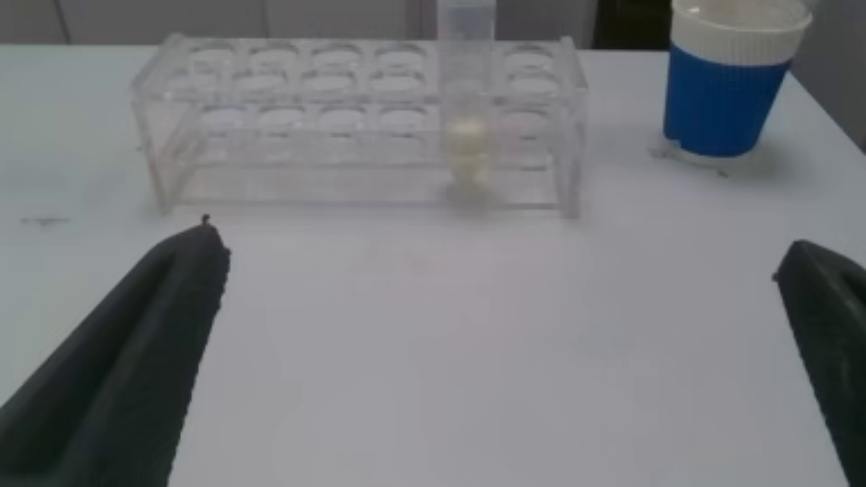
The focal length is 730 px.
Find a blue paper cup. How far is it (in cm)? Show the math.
Pixel: (709, 89)
Endpoints: (670, 70), (780, 78)
Apparent span = sqrt((780 - 670)^2 + (78 - 70)^2) = 110 px
True span ≈ 6.1 cm
Distance = focal length * true span / apparent span = 730 * 6.1 / 110 = 40.5 cm
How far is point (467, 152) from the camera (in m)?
0.397
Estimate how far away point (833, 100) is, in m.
1.551
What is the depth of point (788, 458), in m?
0.285
